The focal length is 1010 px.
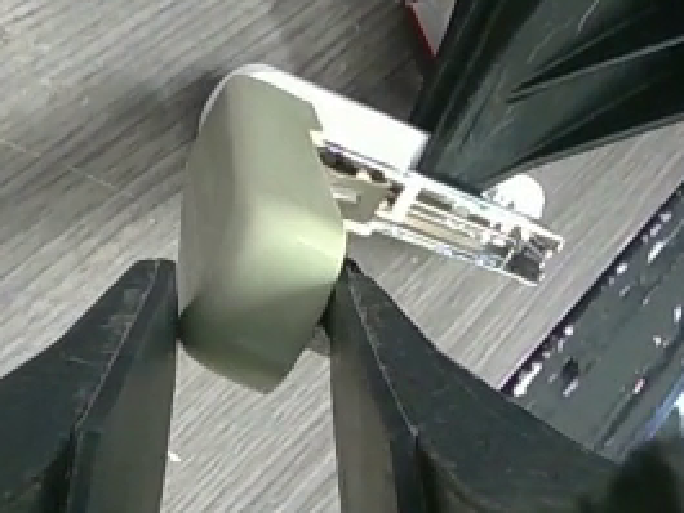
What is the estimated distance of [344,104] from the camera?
0.245 m

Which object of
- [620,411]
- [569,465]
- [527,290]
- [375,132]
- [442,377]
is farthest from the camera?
[620,411]

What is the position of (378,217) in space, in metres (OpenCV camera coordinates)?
(0.009, -0.010, 0.251)

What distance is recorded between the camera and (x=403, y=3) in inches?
11.59

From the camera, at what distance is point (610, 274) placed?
14.66 inches

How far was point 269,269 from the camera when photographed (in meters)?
0.142

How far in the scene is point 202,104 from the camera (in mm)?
251

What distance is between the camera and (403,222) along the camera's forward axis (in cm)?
25.4

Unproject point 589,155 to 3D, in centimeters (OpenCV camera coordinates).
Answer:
(8.6, -3.6, 36.0)

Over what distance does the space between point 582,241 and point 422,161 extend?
0.385ft

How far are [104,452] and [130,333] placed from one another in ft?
0.099

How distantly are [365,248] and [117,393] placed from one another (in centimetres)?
20.1

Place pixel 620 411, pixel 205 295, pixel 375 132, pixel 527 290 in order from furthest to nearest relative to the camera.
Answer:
1. pixel 620 411
2. pixel 527 290
3. pixel 375 132
4. pixel 205 295

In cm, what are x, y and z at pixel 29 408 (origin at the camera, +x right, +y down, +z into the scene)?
(-2.7, 1.3, 8.9)

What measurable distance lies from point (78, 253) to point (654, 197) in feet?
0.774

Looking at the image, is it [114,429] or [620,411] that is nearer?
[114,429]

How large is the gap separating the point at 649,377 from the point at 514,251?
5.73 inches

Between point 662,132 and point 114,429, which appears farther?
point 662,132

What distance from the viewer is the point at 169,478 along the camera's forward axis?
9.98 inches

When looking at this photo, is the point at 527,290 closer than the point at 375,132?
No

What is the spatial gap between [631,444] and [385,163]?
0.185 meters

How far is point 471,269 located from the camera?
1.056 feet

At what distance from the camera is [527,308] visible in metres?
0.342
